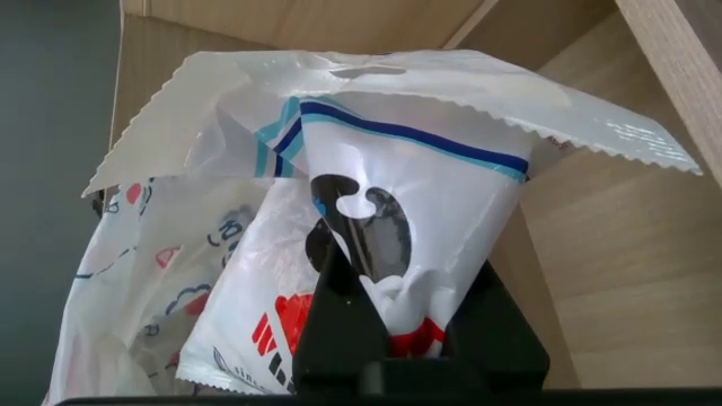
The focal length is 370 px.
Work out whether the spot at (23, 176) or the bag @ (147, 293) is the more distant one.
It would be the spot at (23, 176).

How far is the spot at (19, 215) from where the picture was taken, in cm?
Its depth is about 79.3 centimetres.

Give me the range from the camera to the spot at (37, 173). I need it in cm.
83.2 centimetres or so.

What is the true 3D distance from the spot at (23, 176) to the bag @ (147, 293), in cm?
88.9 centimetres

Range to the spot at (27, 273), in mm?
Estimated at 769 millimetres.

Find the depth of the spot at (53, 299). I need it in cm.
That's 77.6 centimetres.

